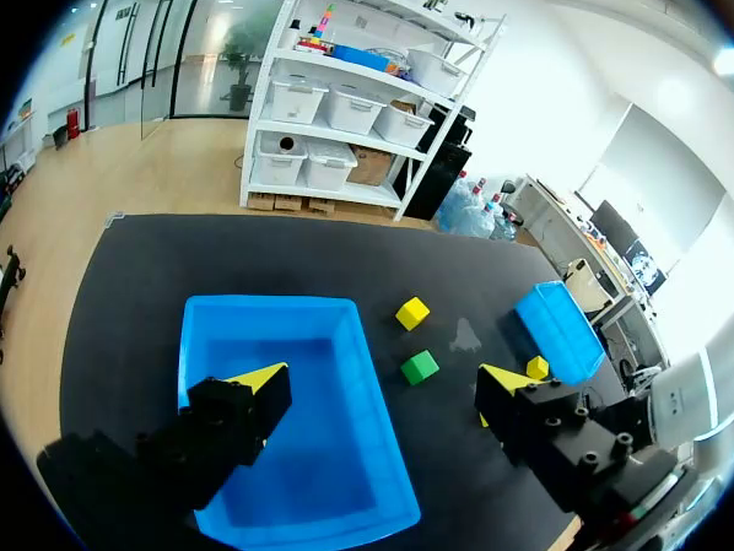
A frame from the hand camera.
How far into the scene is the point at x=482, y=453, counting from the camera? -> 0.26 m
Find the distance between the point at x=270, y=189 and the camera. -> 1.41 m
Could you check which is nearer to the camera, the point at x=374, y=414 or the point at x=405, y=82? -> the point at x=374, y=414
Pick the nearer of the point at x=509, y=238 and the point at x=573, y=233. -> the point at x=509, y=238
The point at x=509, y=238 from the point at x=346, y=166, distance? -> 1.31 m
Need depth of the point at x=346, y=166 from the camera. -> 1.44 m
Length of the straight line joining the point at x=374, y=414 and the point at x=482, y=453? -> 0.19 m
